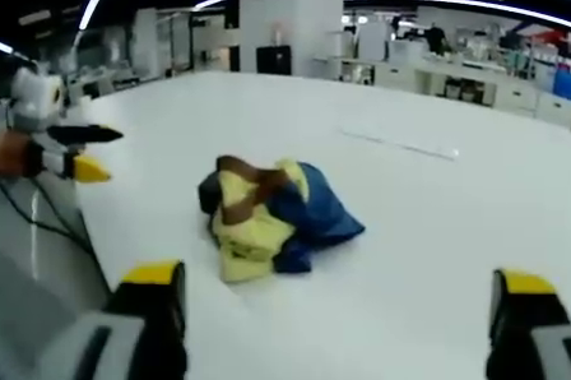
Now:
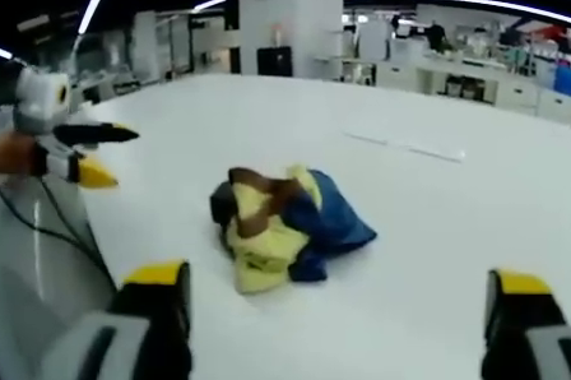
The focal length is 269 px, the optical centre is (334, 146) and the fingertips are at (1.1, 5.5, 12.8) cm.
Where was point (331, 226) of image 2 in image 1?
[317, 218]
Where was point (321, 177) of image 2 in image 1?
[310, 170]
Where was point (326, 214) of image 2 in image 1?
[313, 206]
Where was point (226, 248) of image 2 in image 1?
[212, 236]
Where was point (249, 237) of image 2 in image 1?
[233, 225]
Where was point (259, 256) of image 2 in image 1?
[243, 245]
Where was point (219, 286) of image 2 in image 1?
[205, 276]
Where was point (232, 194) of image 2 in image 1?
[218, 182]
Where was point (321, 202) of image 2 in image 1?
[308, 194]
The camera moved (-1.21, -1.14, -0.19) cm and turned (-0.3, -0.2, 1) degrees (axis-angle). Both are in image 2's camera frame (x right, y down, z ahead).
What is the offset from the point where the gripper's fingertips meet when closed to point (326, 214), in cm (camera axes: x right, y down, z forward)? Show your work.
Same point in image 1: (313, 206)
Lens distortion: small
With the camera's turn undone = (313, 206) rotated by (0.3, 0.2, -1) degrees = (315, 205)
Disparity in x = 315 - 326 = -11 px
Pixels from centre = 315 - 334 = -19 px
Depth = (focal length × move right - pixels from centre × move ahead) / disparity = (269 × (-1.21) - (-19) × (-0.19)) / (-11) = (-325.49 - 3.61) / (-11) = -329.1 / (-11) = 29.9 cm
Right of the camera ≈ -0.8 cm
Down from the camera ≈ 7.8 cm
From the fingertips = (right, down, depth) - fingertips = (-0.8, 7.8, 29.9) - (1.1, 5.5, 12.8) = (-1.9, 2.3, 17.1) cm
If I closed now, would that point be between the fingertips? no
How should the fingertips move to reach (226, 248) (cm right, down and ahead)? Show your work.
Same point in image 1: (212, 236)
Lens distortion: too large to triangulate
Depth by eye ≈ 30.2 cm
Right of the camera ≈ -13.6 cm
Down from the camera ≈ 12.8 cm
From the fingertips = (right, down, depth) - fingertips = (-13.6, 12.8, 30.2) - (1.1, 5.5, 12.8) = (-14.7, 7.3, 17.4) cm
If I closed now, would that point be between the fingertips? no
